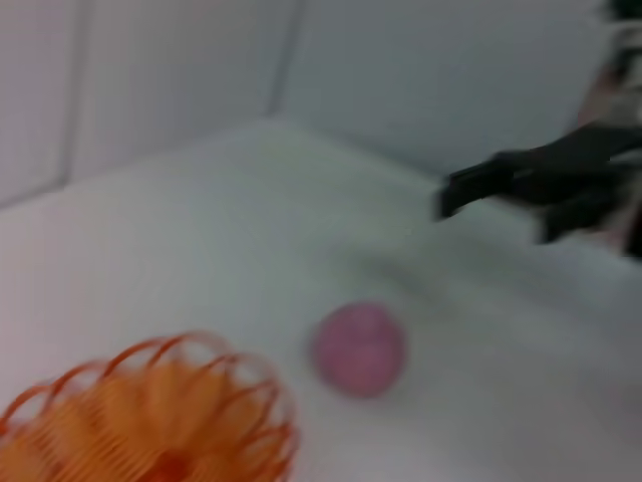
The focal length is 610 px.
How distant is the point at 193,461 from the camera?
1.042ft

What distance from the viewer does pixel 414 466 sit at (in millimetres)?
365

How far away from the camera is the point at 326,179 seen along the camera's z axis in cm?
73.1

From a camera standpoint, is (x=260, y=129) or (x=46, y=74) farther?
(x=260, y=129)

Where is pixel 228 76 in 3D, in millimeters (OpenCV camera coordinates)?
(-101, -197, 723)

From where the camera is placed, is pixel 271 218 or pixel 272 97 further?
pixel 272 97

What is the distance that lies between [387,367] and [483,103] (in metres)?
0.50

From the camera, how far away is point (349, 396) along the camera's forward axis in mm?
405

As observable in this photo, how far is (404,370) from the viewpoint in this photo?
1.460ft

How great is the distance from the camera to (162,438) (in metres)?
0.32

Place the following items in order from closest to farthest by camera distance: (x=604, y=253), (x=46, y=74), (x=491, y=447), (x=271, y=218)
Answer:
(x=491, y=447) < (x=46, y=74) < (x=271, y=218) < (x=604, y=253)

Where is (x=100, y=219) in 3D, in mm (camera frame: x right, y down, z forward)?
(-181, -21, 520)

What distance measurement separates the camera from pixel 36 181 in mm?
511

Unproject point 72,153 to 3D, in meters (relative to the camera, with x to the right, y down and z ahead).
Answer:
(-0.210, -0.079, 0.536)

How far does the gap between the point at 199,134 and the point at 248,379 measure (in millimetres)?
398

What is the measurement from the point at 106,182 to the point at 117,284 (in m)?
0.17

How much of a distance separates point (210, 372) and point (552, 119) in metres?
0.59

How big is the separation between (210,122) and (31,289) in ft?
1.19

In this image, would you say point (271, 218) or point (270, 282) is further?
point (271, 218)

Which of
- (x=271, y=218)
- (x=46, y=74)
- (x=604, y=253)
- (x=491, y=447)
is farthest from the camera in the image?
(x=604, y=253)

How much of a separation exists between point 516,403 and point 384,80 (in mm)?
499

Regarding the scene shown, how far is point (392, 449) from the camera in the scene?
1.224 ft

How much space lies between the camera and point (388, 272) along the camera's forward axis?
568 millimetres
